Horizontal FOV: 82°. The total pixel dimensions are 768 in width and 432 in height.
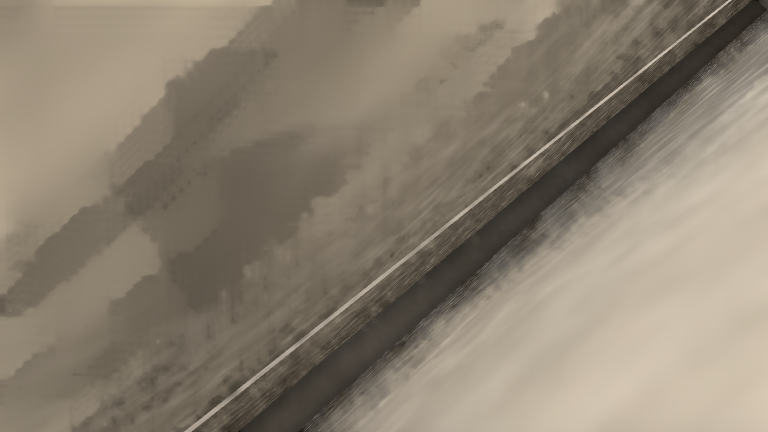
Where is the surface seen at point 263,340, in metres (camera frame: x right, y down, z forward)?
(-0.103, 0.107, 0.379)

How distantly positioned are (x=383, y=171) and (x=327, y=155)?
69mm

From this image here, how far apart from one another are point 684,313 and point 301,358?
2.396 feet

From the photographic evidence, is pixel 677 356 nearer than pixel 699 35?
Yes

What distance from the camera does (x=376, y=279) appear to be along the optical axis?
60.1cm

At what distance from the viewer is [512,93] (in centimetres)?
29.7

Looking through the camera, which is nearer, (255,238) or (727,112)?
(255,238)

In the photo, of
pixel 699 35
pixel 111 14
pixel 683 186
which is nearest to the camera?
pixel 111 14

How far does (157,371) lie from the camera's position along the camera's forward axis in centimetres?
23.7

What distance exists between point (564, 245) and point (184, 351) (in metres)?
0.256

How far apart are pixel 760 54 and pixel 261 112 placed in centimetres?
54.5

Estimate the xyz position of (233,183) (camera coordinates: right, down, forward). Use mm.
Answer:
(-47, -10, 136)

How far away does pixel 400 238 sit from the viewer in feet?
1.509

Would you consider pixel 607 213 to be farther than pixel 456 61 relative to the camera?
Yes

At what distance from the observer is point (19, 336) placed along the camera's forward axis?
122 mm

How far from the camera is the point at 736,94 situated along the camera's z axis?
12.50 inches

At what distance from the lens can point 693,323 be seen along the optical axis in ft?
0.267

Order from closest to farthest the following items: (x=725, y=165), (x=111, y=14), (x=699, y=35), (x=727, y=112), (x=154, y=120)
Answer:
1. (x=111, y=14)
2. (x=154, y=120)
3. (x=725, y=165)
4. (x=727, y=112)
5. (x=699, y=35)

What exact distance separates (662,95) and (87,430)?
2434 mm

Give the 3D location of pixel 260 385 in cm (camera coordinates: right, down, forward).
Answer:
(-18.0, 24.7, 64.2)

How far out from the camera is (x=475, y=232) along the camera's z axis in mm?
1537

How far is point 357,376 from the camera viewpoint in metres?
1.254

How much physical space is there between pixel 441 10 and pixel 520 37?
92mm
